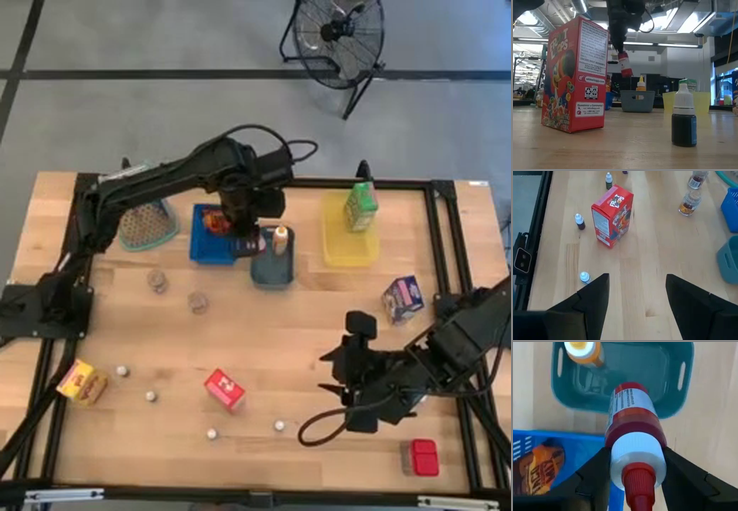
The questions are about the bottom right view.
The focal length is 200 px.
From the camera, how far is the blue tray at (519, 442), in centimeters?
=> 25.5 cm
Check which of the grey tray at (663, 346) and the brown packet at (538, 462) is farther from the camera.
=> the grey tray
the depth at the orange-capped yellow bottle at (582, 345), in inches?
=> 6.8 in
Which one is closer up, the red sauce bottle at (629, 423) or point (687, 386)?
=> the red sauce bottle at (629, 423)
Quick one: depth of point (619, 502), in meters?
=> 0.263 m
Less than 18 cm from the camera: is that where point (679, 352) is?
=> no
